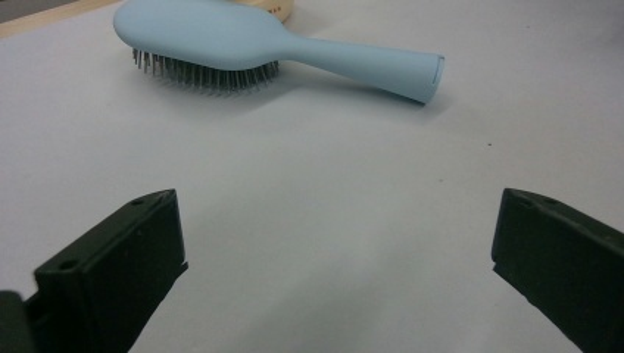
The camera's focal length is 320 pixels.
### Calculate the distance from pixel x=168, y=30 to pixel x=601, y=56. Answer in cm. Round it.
Roughly 32 centimetres in a straight line.

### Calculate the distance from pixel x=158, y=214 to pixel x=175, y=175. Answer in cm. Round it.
Roughly 11 centimetres in a straight line.

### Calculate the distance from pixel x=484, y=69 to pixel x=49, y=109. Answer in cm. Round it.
Roughly 32 centimetres in a straight line.

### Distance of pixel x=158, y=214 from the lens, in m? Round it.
The camera is 0.08 metres from pixel x=158, y=214.

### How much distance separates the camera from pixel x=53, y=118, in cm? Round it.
The depth is 22 centimetres.

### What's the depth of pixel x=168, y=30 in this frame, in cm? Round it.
21 centimetres or so.

